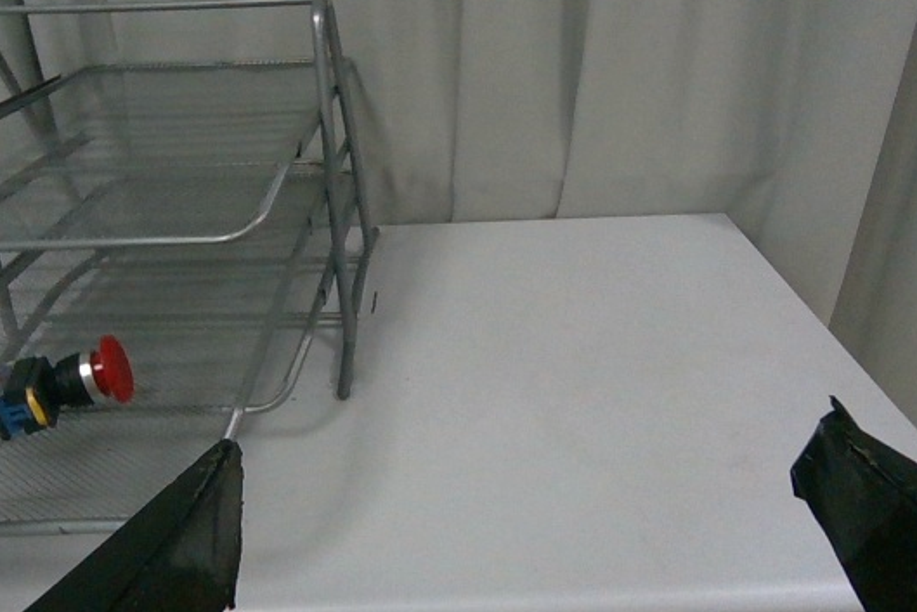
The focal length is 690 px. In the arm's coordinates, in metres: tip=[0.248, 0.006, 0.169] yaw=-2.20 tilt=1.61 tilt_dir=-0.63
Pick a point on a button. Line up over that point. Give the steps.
Button: at (51, 385)
Where the gripper would land: below the picture
Gap right in the picture ≈ -0.213 m
Gap up in the picture ≈ 0.207 m
Picture right, in the arm's axes = (cos(yaw), sin(yaw)) = (cos(-2.20), sin(-2.20)) = (-0.589, -0.808)
Picture up, in the arm's axes = (-sin(yaw), cos(yaw)) = (0.808, -0.589)
Move = gap right * picture right + gap up * picture up = -0.213 * (-0.589, -0.808) + 0.207 * (0.808, -0.589) = (0.293, 0.050) m
Goal = tip + move = (0.248, 0.006) + (0.293, 0.050) = (0.541, 0.056) m
Distance to move = sqrt(0.293^2 + 0.050^2) = 0.297 m
Already lined up (within 0.02 m)? 0.297 >= 0.02, so no
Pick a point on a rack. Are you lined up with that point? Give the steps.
Rack: at (328, 191)
Where the gripper would land: below the picture
Gap right in the picture ≈ -0.096 m
Gap up in the picture ≈ 0.398 m
Picture right, in the arm's axes = (cos(yaw), sin(yaw)) = (cos(-2.20), sin(-2.20)) = (-0.589, -0.808)
Picture up, in the arm's axes = (-sin(yaw), cos(yaw)) = (0.808, -0.589)
Move = gap right * picture right + gap up * picture up = -0.096 * (-0.589, -0.808) + 0.398 * (0.808, -0.589) = (0.378, -0.157) m
Goal = tip + move = (0.248, 0.006) + (0.378, -0.157) = (0.626, -0.151) m
Distance to move = sqrt(0.378^2 + (-0.157)^2) = 0.409 m
Lined up (within 0.02 m)? 0.409 >= 0.02, so no
